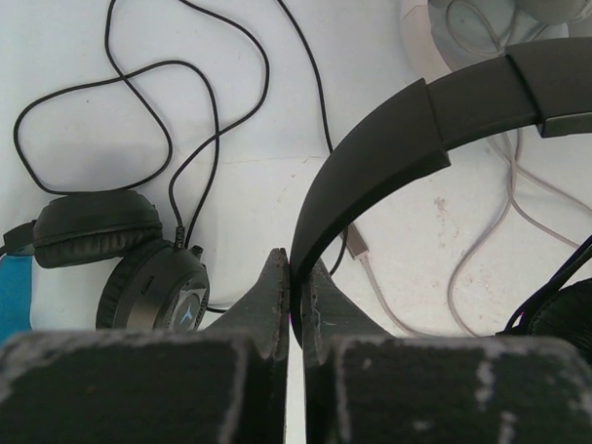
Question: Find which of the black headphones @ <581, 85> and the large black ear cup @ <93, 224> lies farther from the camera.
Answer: That would be the large black ear cup.

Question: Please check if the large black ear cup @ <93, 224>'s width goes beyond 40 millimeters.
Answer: yes

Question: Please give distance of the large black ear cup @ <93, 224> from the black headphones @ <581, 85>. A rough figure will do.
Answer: Roughly 323 millimeters.

